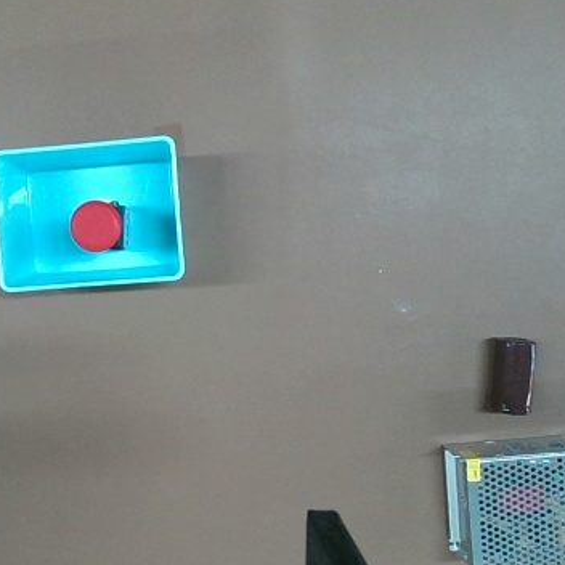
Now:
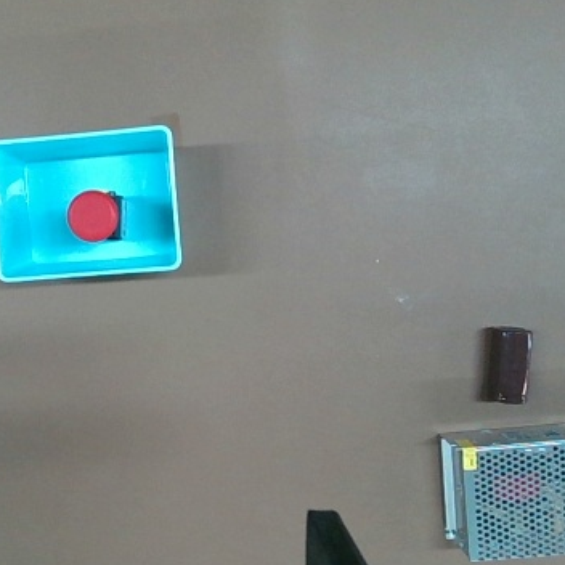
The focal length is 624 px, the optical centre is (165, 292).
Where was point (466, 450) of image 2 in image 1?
[470, 461]
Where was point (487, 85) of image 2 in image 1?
[489, 96]
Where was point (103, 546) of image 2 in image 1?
[105, 557]
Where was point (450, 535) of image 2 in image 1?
[454, 547]
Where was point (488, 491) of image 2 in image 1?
[493, 503]
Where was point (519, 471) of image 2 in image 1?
[523, 482]
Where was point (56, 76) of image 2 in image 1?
[60, 86]
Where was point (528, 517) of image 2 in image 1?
[533, 529]
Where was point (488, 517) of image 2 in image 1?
[493, 529]
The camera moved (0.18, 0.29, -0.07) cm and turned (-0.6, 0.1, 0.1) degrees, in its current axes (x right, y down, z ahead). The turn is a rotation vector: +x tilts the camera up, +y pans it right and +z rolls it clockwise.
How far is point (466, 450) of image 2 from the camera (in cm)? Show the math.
Match in image 1: (470, 461)
Lens distortion: small
Corrected for the turn = (470, 461) rotated by (0.6, -0.1, -0.1) degrees = (468, 453)
Disparity in y = 453 - 450 = 3 px, too small to triangulate
Depth: about 50.4 cm
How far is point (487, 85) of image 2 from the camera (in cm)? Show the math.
Match in image 1: (489, 96)
Lens distortion: small
Corrected for the turn = (489, 96) rotated by (0.6, -0.1, -0.1) degrees = (488, 88)
Disparity in y = 88 - 85 = 3 px, too small to triangulate
Depth: about 51.0 cm
